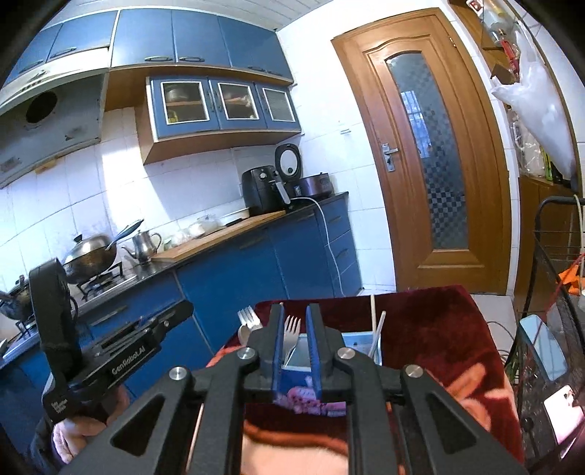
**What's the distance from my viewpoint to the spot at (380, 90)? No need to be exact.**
around 105 centimetres

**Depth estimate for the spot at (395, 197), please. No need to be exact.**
around 130 centimetres

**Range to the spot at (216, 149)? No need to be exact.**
around 133 centimetres

